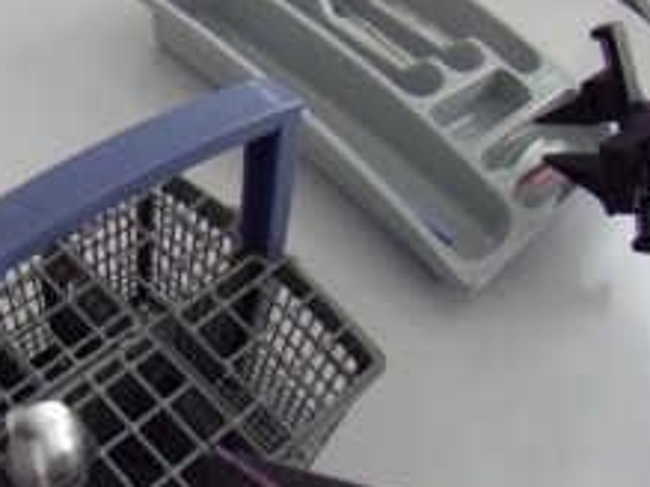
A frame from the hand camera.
Operator: Give the depth of point x=22, y=482 relative to the camera. Report lengths in millimeters.
Robot: 183 mm
Operator: Camera distance of point x=93, y=114? Report lengths in millimeters.
Robot: 486 mm
Operator: Point x=93, y=114 from point x=417, y=319, distance? Report lengths in millimeters.
Robot: 281 mm
Operator: Quick one: depth of point x=227, y=173? Report lengths in millimeters.
Robot: 471 mm
Operator: Tell me the distance from the viewpoint to point x=417, y=319. Report lengths in millimeters.
Robot: 432 mm
Operator: Point x=227, y=173 and point x=123, y=253: distance? Report lengths in millimeters.
Robot: 200 mm
Operator: Which is farther from the spot the photo was taken from, point x=123, y=253 or point x=541, y=78?
Robot: point x=541, y=78
Operator: how far is it point x=298, y=1 to point x=541, y=78
Report lengths in millimeters.
Robot: 230 mm
